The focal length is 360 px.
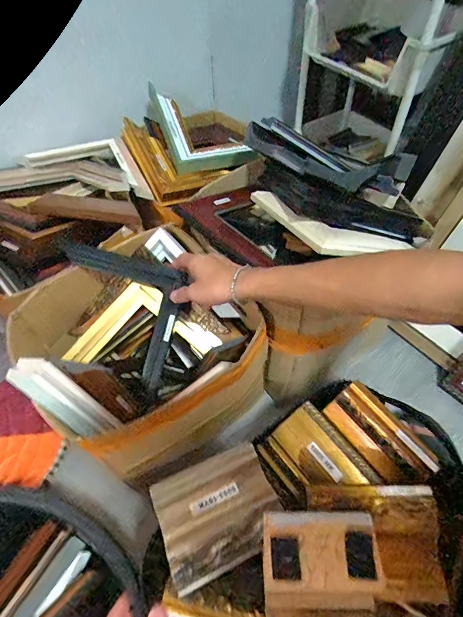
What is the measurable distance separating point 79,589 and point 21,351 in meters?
0.34

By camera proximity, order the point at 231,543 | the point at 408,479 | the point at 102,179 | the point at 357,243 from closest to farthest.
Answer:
the point at 231,543 < the point at 408,479 < the point at 357,243 < the point at 102,179

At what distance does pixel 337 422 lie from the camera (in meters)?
0.47

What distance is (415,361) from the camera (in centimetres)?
75.7

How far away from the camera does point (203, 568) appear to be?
0.37m

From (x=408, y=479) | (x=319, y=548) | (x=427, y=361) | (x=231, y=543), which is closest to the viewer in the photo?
(x=319, y=548)

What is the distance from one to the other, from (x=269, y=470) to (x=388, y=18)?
0.92 meters

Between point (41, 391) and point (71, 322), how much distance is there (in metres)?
0.18

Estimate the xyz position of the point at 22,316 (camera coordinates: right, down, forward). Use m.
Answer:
(-0.300, 0.011, 0.524)

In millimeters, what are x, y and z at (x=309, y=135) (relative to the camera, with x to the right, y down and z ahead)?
(241, -532, 1122)

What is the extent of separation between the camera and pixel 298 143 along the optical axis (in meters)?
0.58

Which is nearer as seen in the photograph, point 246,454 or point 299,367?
point 246,454

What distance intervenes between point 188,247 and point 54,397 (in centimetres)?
29.5

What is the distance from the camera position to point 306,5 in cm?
78.4

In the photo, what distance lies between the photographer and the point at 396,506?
1.239 feet

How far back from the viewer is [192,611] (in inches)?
14.93

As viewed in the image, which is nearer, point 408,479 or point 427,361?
point 408,479

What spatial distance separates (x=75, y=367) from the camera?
48.5 centimetres

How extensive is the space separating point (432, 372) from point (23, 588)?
76.7 centimetres

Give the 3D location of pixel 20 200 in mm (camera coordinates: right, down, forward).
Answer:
(-386, -198, 668)

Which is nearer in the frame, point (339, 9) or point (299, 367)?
point (299, 367)

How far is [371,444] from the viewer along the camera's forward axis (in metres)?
0.45

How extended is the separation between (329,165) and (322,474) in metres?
0.46
